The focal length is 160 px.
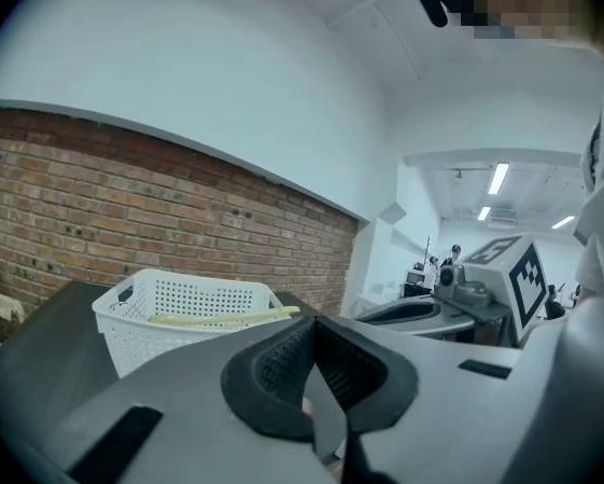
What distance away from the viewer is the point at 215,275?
0.787 metres

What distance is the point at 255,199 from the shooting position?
87.1 centimetres

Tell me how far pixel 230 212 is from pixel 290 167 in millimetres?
394

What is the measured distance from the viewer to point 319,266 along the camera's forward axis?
4.131ft

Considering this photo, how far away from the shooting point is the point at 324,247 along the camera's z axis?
127.0cm

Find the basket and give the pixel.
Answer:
(182, 316)

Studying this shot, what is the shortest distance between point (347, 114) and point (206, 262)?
1.423 m

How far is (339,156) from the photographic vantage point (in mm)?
1051

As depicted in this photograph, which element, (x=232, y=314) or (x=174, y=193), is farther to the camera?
(x=174, y=193)

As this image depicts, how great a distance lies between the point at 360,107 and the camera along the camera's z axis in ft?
3.774

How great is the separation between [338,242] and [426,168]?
289.2cm

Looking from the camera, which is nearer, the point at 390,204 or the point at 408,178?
the point at 390,204

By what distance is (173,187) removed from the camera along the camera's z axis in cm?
60.9

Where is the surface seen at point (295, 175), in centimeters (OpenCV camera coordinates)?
(-3.9, -37.0, 85.5)

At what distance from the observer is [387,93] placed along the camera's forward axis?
57.69 inches

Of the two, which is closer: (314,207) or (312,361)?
(312,361)

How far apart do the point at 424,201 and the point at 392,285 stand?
190.8 centimetres

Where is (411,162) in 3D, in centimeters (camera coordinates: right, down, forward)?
(113.0, -82.5, 135.6)
